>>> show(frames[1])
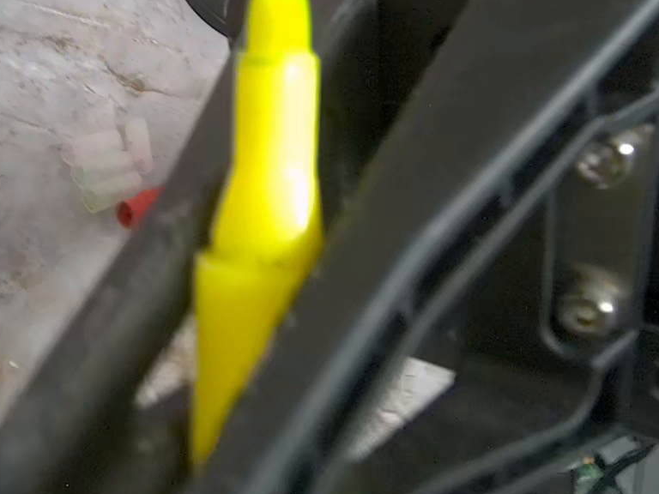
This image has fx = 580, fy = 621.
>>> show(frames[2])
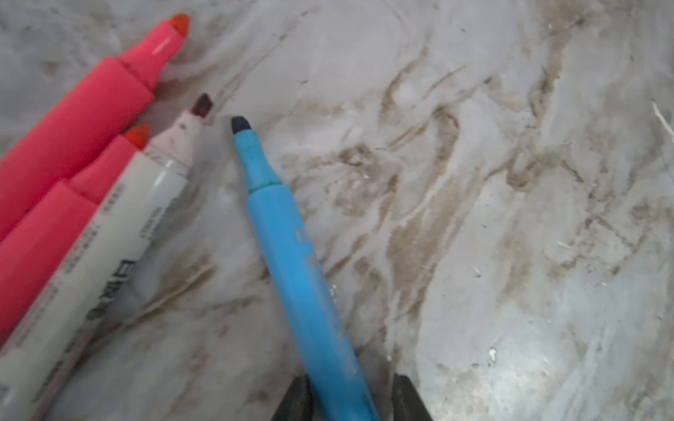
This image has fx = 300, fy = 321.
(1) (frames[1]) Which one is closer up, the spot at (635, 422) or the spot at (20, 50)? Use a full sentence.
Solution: In the comparison between the spot at (635, 422) and the spot at (20, 50), the closer to the camera is the spot at (635, 422).
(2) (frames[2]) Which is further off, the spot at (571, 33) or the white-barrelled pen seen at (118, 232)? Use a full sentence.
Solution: When the spot at (571, 33) and the white-barrelled pen seen at (118, 232) are compared by camera distance, the farther is the spot at (571, 33).
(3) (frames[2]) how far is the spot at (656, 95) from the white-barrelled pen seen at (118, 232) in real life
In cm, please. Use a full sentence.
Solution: The straight-line distance between the white-barrelled pen seen at (118, 232) and the spot at (656, 95) is 19.7 centimeters.
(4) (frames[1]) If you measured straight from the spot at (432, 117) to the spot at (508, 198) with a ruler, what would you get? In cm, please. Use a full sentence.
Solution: A straight line from the spot at (432, 117) to the spot at (508, 198) would be 1.2 centimeters long.
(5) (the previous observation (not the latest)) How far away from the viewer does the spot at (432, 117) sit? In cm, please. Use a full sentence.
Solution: From the lens, the spot at (432, 117) is about 6.8 centimeters away.
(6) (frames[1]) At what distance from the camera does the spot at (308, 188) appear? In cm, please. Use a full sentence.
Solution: Looking through the camera, the spot at (308, 188) is about 6.7 centimeters away.
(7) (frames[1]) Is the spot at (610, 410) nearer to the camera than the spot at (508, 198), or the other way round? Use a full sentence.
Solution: Between the spot at (508, 198) and the spot at (610, 410), the one closer to the camera is the spot at (508, 198).
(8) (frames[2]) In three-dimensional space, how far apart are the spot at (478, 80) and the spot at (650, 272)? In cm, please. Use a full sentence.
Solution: The Euclidean distance from the spot at (478, 80) to the spot at (650, 272) measures 9.4 centimeters.
